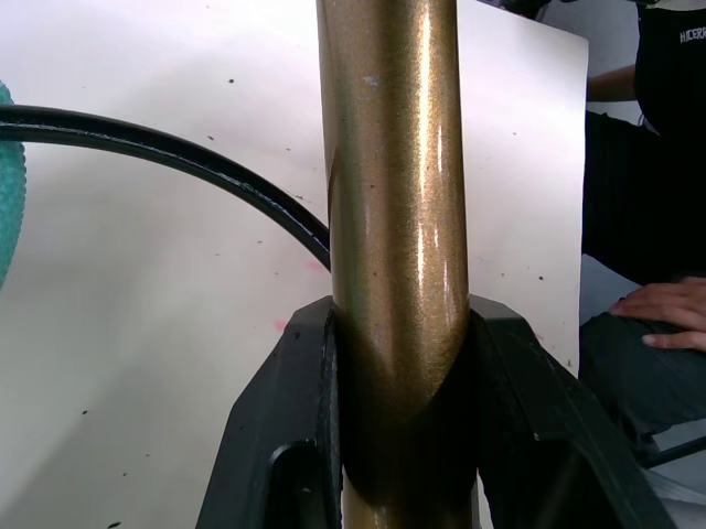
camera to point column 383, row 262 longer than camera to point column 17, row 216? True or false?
False
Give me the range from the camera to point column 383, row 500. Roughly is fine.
About 0.07 m
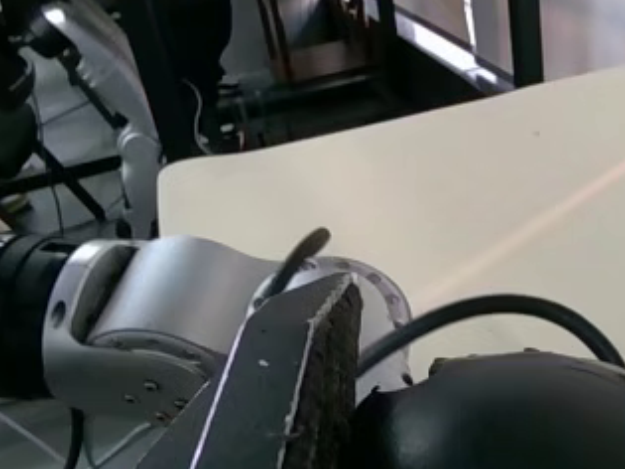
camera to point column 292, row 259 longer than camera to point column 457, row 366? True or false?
True
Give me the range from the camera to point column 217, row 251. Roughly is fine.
About 0.29 m
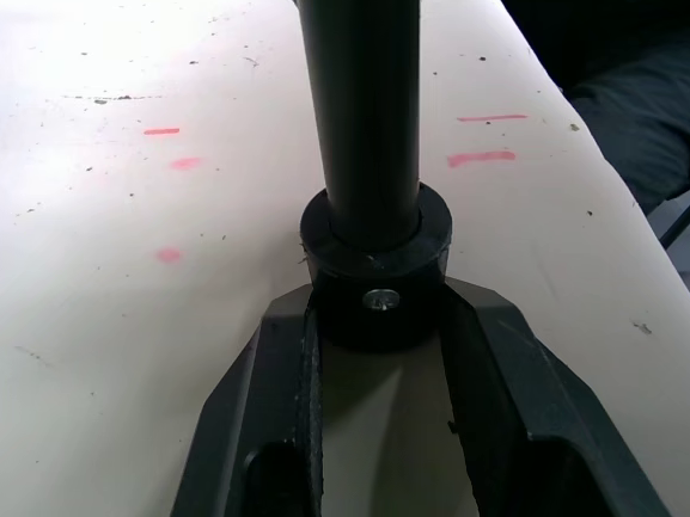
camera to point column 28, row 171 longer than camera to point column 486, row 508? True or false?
True
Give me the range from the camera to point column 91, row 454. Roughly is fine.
About 0.08 m
